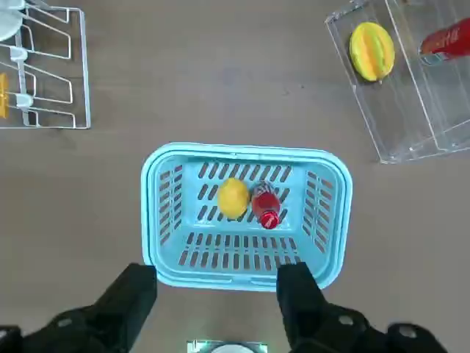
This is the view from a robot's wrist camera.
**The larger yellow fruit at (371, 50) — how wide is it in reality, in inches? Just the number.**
3.1

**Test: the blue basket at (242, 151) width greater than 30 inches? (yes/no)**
No.

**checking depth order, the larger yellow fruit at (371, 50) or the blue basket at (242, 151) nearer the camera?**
blue basket

